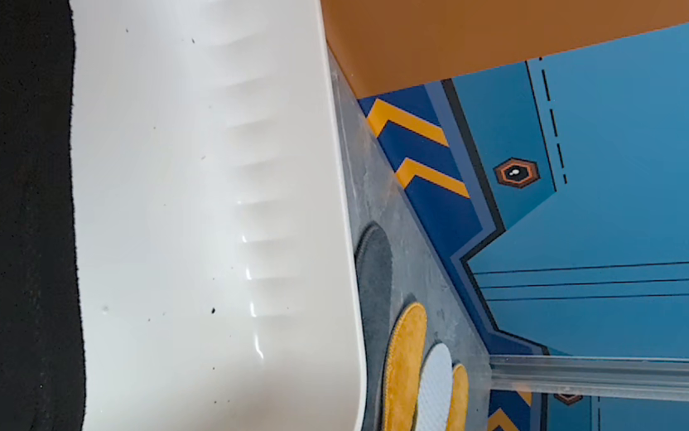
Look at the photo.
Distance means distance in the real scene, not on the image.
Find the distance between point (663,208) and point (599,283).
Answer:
Roughly 152 millimetres
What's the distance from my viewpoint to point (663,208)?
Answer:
Roughly 599 millimetres
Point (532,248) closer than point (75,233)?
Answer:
No
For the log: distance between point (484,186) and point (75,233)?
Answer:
Roughly 478 millimetres
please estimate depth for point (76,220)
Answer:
Roughly 242 millimetres
